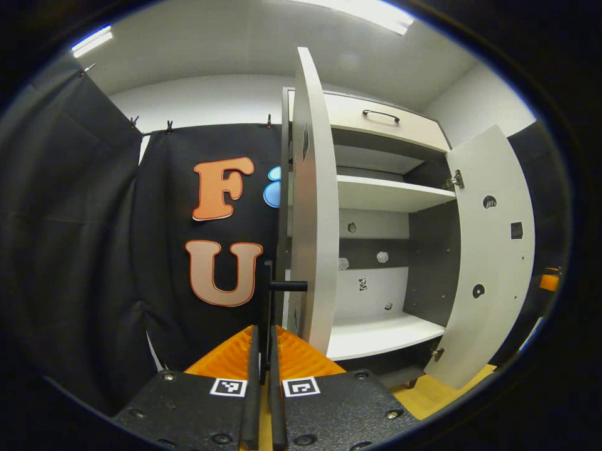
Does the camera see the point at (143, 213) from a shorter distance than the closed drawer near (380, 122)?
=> No.
